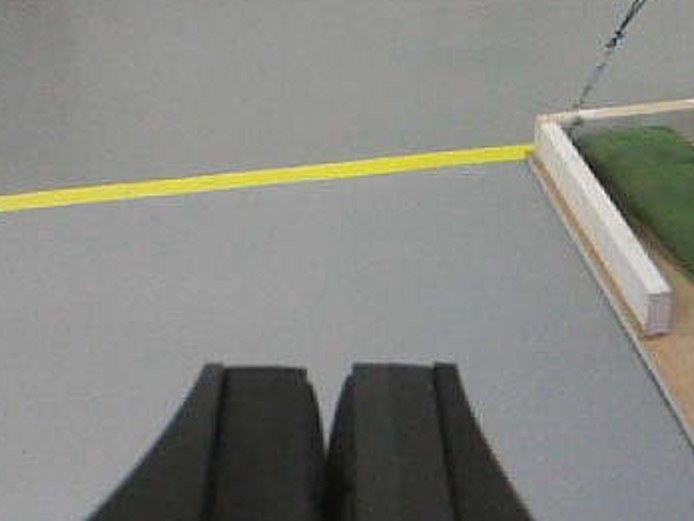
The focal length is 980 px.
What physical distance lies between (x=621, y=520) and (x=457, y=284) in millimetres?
473

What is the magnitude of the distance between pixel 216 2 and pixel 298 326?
4.332ft

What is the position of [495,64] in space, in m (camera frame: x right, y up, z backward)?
(0.331, 0.436, -2.174)

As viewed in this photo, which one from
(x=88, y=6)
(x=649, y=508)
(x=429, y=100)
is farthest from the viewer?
(x=88, y=6)

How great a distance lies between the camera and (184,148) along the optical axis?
1.931 metres

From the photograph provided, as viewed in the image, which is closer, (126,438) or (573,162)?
(126,438)

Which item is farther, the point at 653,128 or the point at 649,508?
the point at 653,128

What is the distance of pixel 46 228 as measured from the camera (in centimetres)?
172.6

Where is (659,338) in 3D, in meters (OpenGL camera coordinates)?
(0.441, -0.109, -1.418)

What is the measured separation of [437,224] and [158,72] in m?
0.865

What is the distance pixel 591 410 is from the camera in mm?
1329

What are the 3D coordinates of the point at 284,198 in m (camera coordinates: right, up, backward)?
(-0.114, 0.111, -1.767)

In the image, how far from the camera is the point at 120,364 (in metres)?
1.439

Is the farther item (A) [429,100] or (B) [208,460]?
(A) [429,100]

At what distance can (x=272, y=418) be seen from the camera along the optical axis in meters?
0.123

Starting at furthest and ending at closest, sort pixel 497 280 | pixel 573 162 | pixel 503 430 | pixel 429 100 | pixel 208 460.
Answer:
pixel 429 100 > pixel 573 162 > pixel 497 280 > pixel 503 430 > pixel 208 460

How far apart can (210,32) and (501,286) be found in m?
1.171

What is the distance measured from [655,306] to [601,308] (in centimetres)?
11.4

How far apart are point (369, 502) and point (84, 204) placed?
1.749 meters

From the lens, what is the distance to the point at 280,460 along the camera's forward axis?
115 millimetres

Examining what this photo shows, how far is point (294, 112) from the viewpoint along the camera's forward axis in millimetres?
2029

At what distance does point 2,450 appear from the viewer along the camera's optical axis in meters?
1.314

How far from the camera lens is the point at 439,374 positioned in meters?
0.158
